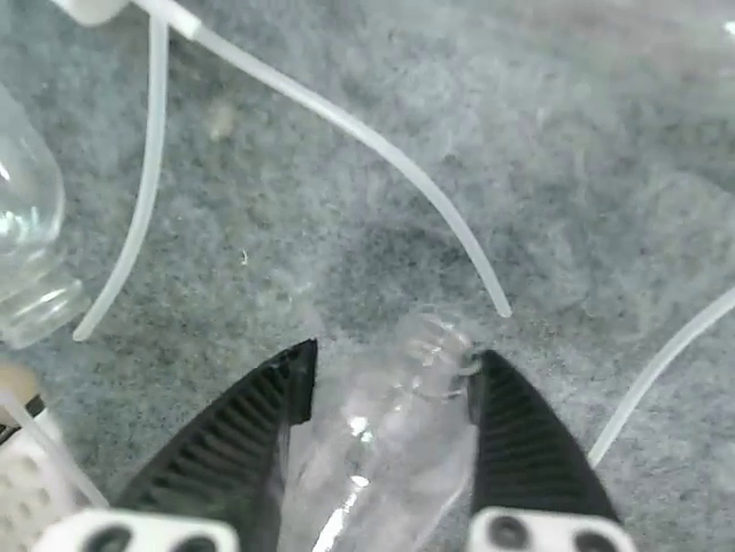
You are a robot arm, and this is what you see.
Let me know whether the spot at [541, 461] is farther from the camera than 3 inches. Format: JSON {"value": true}
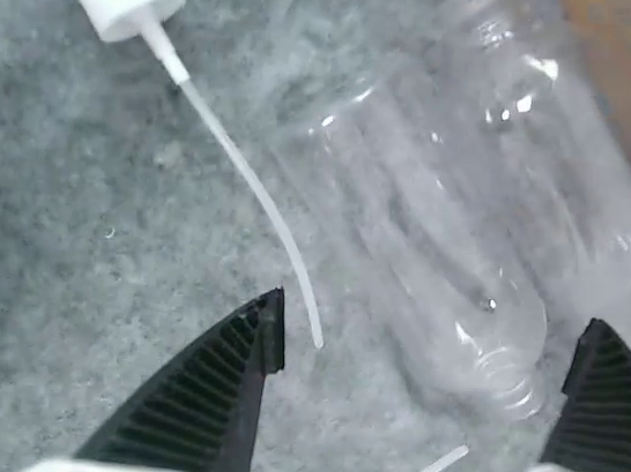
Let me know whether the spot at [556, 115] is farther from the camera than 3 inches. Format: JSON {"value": true}
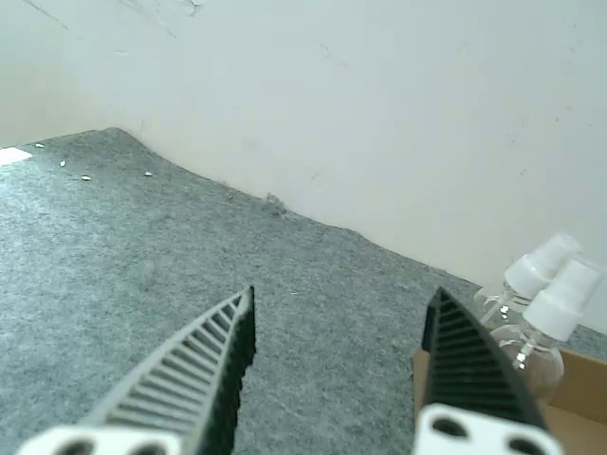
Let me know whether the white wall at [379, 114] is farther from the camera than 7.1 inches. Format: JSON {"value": true}
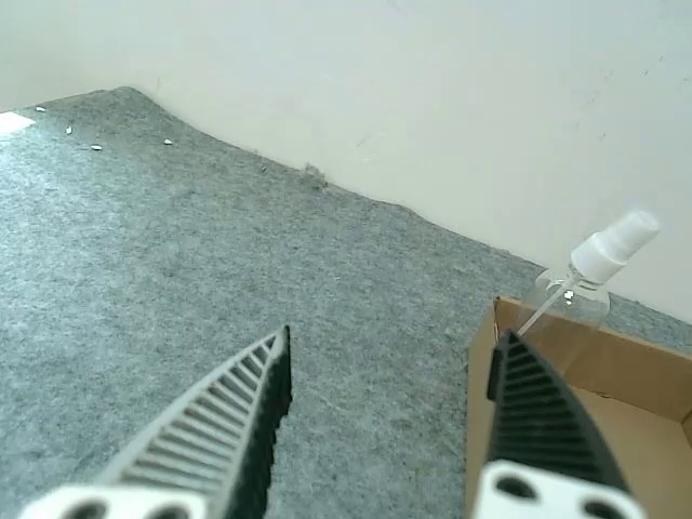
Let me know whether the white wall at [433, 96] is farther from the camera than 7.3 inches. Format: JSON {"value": true}
